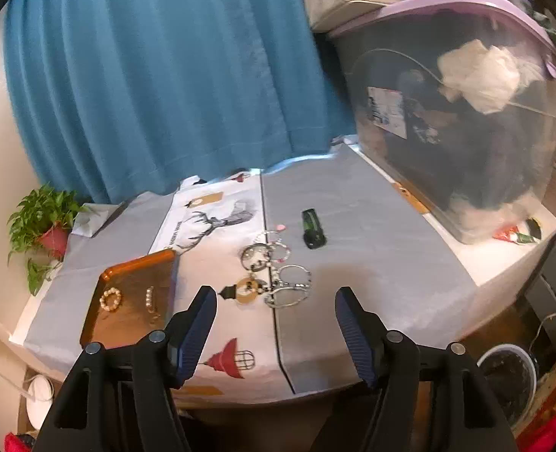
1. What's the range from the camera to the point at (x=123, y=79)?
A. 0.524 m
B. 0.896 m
A.
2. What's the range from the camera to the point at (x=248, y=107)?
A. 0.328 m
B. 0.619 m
B.
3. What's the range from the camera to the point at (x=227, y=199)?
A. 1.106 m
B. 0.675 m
B.
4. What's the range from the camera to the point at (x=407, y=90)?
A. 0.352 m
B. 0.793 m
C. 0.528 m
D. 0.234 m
A.
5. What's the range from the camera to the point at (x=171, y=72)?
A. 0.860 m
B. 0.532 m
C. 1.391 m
B.
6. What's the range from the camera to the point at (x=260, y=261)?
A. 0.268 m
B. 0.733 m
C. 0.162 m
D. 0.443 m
D.
